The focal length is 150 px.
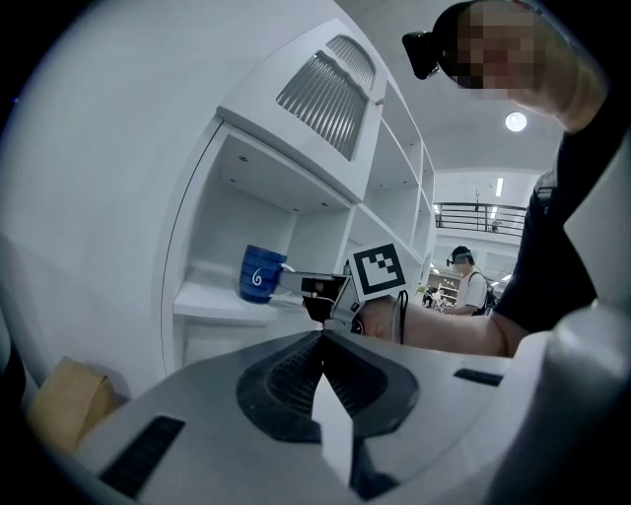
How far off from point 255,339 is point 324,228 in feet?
1.409

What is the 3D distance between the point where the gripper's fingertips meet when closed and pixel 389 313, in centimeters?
11.6

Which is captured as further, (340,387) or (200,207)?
(200,207)

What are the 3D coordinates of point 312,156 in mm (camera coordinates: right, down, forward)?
(-9, -156, 212)

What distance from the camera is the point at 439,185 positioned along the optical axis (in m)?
3.925

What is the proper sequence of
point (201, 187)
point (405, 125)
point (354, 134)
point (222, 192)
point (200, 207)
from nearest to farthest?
point (201, 187)
point (200, 207)
point (354, 134)
point (222, 192)
point (405, 125)

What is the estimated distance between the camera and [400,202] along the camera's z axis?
24.46 inches

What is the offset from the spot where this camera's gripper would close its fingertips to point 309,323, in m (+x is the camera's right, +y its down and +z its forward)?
(-0.027, 0.101, 0.205)

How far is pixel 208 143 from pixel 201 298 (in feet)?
0.700

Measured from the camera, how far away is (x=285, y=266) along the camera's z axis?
25.9 centimetres

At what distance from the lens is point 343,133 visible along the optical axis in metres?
0.249

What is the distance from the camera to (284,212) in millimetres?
453

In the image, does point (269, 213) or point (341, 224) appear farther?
point (269, 213)

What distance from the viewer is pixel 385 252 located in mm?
172

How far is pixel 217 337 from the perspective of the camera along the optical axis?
368mm

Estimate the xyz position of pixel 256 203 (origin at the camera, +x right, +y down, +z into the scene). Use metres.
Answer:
(-0.174, -0.145, 0.398)

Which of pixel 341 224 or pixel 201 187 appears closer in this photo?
pixel 201 187

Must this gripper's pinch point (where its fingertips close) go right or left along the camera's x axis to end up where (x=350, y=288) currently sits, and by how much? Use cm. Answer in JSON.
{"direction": "right", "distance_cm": 3.2}

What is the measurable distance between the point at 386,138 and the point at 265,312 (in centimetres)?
61.4

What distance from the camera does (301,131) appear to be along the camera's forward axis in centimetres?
19.3

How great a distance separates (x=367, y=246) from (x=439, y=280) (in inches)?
200.96

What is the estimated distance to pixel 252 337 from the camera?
439mm

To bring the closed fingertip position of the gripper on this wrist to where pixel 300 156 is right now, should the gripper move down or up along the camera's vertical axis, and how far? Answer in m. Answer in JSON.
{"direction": "up", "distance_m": 0.205}

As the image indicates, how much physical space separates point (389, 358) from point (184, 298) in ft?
0.795

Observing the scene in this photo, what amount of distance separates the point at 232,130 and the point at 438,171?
582.4 centimetres

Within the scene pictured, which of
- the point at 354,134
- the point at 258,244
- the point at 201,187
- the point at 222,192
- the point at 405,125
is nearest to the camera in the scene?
the point at 201,187

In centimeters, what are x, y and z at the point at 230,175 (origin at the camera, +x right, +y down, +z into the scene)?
(-18.9, -17.1, 27.3)
